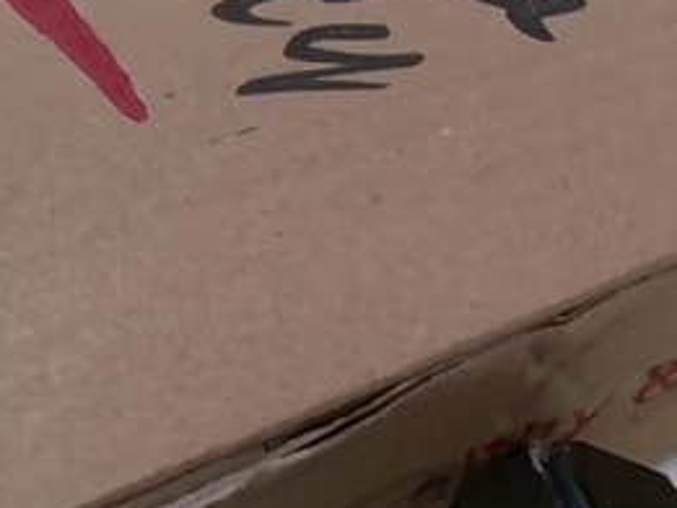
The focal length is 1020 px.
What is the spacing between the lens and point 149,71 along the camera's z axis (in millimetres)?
94

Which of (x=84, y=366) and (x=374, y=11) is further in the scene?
(x=374, y=11)

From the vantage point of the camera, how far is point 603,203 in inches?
3.40

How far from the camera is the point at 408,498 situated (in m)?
0.09

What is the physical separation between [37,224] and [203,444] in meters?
0.02

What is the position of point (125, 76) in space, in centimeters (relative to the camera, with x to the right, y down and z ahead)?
(-1.8, -1.5, 9.4)

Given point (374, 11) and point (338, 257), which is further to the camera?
point (374, 11)

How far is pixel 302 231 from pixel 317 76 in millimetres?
19

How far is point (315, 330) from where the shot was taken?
7.6 cm

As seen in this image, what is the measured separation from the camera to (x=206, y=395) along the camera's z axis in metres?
0.07

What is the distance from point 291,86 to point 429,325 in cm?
2.9

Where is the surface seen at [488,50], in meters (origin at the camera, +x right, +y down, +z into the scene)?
(0.015, -0.019, 0.100)

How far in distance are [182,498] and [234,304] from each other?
0.051 ft

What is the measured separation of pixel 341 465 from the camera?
0.07m

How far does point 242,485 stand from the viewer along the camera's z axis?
7.0 cm

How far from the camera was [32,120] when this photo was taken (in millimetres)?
90

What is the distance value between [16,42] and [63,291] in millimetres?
28

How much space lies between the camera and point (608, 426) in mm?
99

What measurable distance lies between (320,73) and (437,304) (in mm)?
28

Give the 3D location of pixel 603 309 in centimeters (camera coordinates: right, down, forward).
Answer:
(2.1, 0.4, 8.0)

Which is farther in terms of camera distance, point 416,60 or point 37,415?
point 416,60
